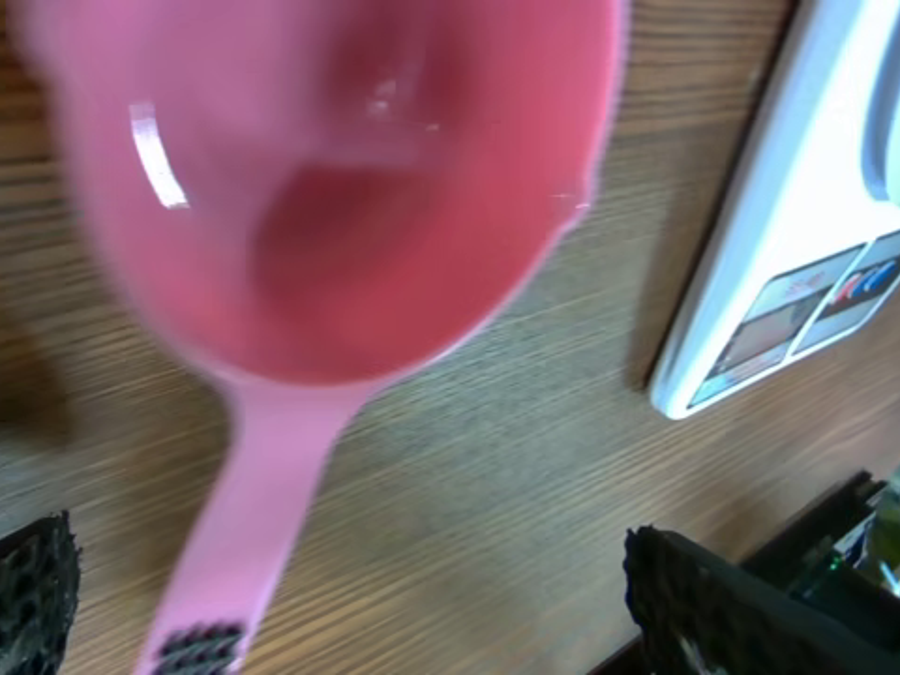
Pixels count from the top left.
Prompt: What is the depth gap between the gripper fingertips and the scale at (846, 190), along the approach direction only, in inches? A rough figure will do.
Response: The scale at (846, 190) is 4 inches ahead.

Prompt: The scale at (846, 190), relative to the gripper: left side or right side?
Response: Confirmed: right.

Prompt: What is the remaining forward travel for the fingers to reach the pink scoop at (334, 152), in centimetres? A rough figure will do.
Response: About 4 centimetres, forward only.

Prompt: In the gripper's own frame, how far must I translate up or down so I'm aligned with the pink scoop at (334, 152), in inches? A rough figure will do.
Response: It's 2 inches up in the gripper's frame.

